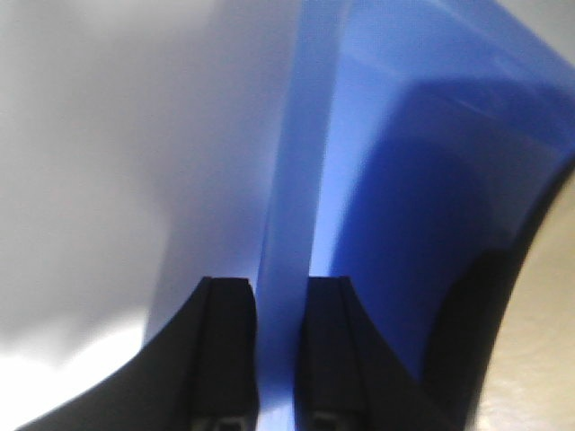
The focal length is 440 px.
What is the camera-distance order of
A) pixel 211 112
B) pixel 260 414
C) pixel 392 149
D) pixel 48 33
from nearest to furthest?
pixel 260 414 < pixel 48 33 < pixel 211 112 < pixel 392 149

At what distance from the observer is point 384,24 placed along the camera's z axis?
0.153m

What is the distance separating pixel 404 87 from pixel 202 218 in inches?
3.86

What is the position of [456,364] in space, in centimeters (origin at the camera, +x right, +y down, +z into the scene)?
(5.9, 5.6, 14.8)

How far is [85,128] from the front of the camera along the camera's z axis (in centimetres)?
13.1

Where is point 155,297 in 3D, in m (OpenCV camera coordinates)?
(-0.040, 0.034, 0.147)

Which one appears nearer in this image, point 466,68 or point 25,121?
point 25,121

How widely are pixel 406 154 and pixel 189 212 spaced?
0.097 m

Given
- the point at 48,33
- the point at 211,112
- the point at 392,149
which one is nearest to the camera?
the point at 48,33

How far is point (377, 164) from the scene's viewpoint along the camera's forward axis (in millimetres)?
184

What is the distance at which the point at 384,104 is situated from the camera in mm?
180

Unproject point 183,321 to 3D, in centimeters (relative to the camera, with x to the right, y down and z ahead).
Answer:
(-1.8, 2.4, 8.5)

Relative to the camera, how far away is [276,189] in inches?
3.81

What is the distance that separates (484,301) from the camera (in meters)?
0.182

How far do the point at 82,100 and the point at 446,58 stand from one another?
0.126 meters

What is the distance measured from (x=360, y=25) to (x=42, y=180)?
0.377 ft

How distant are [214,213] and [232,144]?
0.025 meters

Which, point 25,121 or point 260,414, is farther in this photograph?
point 25,121

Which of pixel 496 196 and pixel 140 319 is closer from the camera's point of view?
pixel 140 319

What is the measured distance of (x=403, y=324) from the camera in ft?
0.630

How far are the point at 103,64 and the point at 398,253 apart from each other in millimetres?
138

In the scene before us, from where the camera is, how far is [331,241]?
0.583ft

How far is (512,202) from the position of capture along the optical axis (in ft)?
0.701
